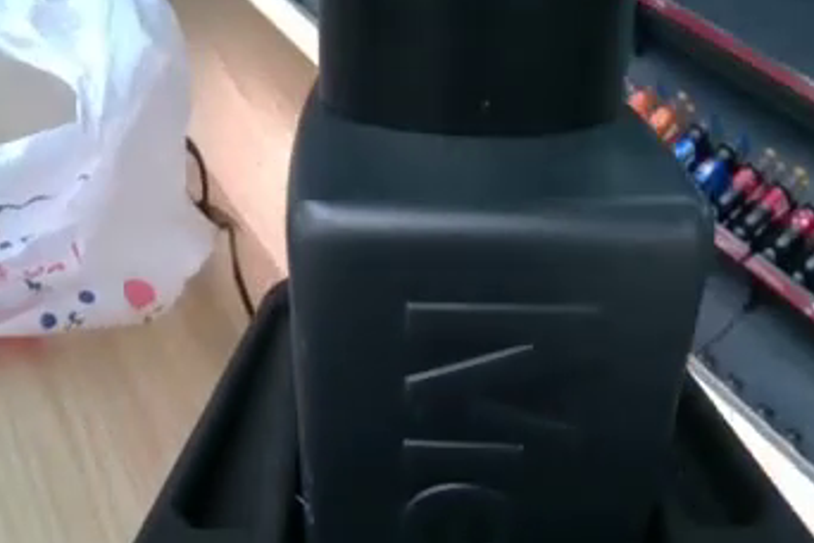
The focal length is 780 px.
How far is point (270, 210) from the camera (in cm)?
69.2
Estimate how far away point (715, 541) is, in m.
0.078
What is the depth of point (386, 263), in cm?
6.4
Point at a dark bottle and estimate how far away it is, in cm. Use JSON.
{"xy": [503, 229], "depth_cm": 6.3}
